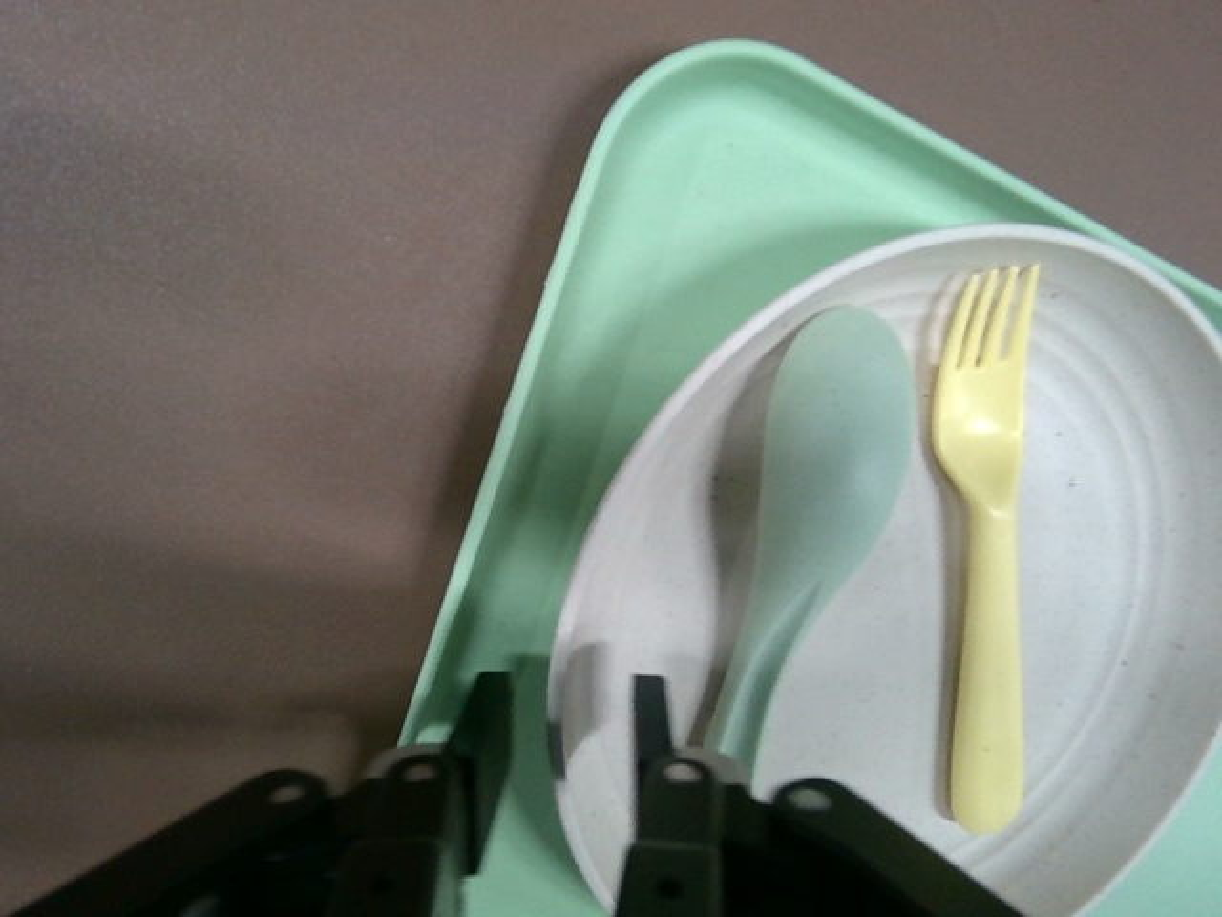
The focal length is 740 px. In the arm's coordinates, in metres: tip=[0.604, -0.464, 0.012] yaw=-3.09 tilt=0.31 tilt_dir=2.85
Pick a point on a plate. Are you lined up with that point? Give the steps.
Plate: at (1129, 633)
Where the gripper would land: (570, 746)
Gap right in the image ≈ 0.157 m
Gap up in the image ≈ 0.007 m
Image right, in the arm's axes = (cos(yaw), sin(yaw)) = (cos(-3.09), sin(-3.09)) = (-0.999, -0.052)
Image up, in the arm's axes = (-sin(yaw), cos(yaw)) = (0.052, -0.999)
Move = gap right · image right + gap up · image up = 0.157 · (-0.999, -0.052) + 0.007 · (0.052, -0.999) = (-0.156, -0.015) m
Goal = tip + move = (0.604, -0.464) + (-0.156, -0.015) = (0.448, -0.479) m
Distance to move = √((-0.156)² + (-0.015)²) = 0.157 m
Lined up (within 0.02 m)? 0.157 ≥ 0.02, so no
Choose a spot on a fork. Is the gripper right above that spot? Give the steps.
Fork: at (986, 574)
Where the gripper would land: (570, 746)
Gap right in the image ≈ 0.101 m
Gap up in the image ≈ 0.033 m
Image right, in the arm's axes = (cos(yaw), sin(yaw)) = (cos(-3.09), sin(-3.09)) = (-0.999, -0.052)
Image up, in the arm's axes = (-sin(yaw), cos(yaw)) = (0.052, -0.999)
Move = gap right · image right + gap up · image up = 0.101 · (-0.999, -0.052) + 0.033 · (0.052, -0.999) = (-0.099, -0.038) m
Goal = tip + move = (0.604, -0.464) + (-0.099, -0.038) = (0.505, -0.502) m
Distance to move = √((-0.099)² + (-0.038)²) = 0.106 m
Lined up (within 0.02 m)? 0.106 ≥ 0.02, so no
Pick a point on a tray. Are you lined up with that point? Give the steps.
Tray: at (669, 247)
Where the gripper would land: (570, 746)
Gap right in the image ≈ 0.027 m
Gap up in the image ≈ 0.108 m
Image right, in the arm's axes = (cos(yaw), sin(yaw)) = (cos(-3.09), sin(-3.09)) = (-0.999, -0.052)
Image up, in the arm's axes = (-sin(yaw), cos(yaw)) = (0.052, -0.999)
Move = gap right · image right + gap up · image up = 0.027 · (-0.999, -0.052) + 0.108 · (0.052, -0.999) = (-0.021, -0.109) m
Goal = tip + move = (0.604, -0.464) + (-0.021, -0.109) = (0.583, -0.573) m
Distance to move = √((-0.021)² + (-0.109)²) = 0.111 m
Lined up (within 0.02 m)? 0.111 ≥ 0.02, so no
